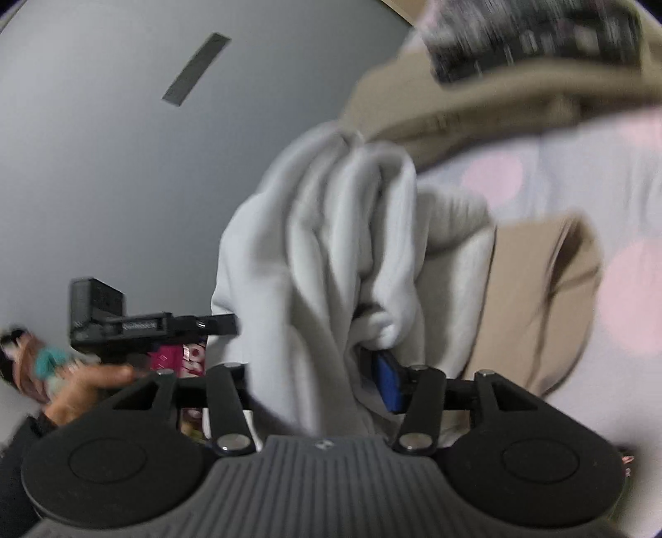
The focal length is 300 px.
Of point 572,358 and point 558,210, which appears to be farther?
point 558,210

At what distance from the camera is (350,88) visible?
1.20 meters

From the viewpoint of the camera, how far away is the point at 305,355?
93mm

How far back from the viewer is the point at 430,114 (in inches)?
9.30

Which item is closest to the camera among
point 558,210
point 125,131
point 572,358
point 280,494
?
point 280,494

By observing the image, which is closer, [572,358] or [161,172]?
[572,358]

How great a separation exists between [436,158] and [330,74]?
1.16 meters

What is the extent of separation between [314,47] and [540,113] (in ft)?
4.23

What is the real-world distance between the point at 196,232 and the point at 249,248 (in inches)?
43.86

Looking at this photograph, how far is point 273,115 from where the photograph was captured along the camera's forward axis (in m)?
1.12

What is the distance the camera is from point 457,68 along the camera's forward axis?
0.21 meters

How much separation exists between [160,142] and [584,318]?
1.26 metres

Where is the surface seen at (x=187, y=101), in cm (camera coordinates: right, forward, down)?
(-53.3, 97.5, -67.4)

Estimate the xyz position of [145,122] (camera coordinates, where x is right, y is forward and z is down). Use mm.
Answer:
(-688, 933, -586)

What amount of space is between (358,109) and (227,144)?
85.5 centimetres

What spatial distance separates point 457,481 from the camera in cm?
4.3

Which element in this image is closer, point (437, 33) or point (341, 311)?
point (341, 311)

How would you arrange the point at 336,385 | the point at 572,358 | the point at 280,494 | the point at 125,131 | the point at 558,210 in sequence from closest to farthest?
the point at 280,494
the point at 336,385
the point at 572,358
the point at 558,210
the point at 125,131

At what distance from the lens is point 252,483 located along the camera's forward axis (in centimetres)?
4.4

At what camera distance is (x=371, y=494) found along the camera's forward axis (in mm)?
42

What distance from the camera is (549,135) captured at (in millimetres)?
191

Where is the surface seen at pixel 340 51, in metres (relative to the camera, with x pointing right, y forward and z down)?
(0.073, 1.140, -1.025)

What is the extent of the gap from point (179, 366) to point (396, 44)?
174.7 centimetres
